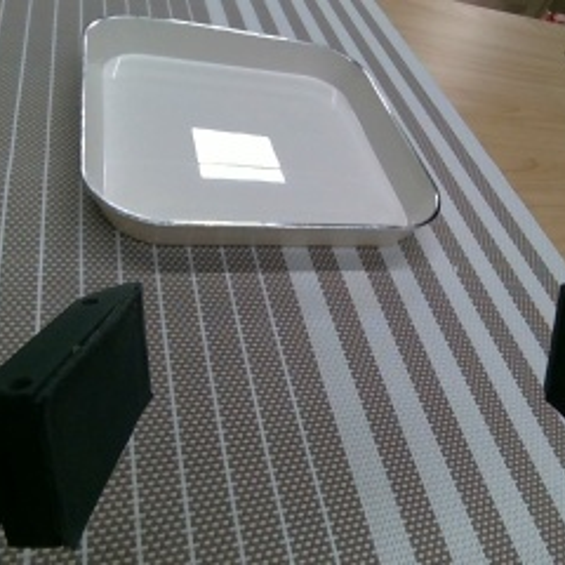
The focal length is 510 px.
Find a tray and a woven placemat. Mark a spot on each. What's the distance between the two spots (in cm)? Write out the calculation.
Tray: at (246, 147), depth: about 24.3 cm
Woven placemat: at (354, 439), depth: about 16.4 cm
Difference in the image plane: about 12.3 cm
Depth difference = 24.3 - 16.4 = 7.9 cm
Total distance = sqrt(difference in the image plane^2 + depth difference^2) = sqrt(12.3^2 + 7.9^2) = 14.6 cm
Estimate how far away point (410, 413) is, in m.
0.18
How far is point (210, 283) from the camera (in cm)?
18.7
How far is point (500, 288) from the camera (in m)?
0.23
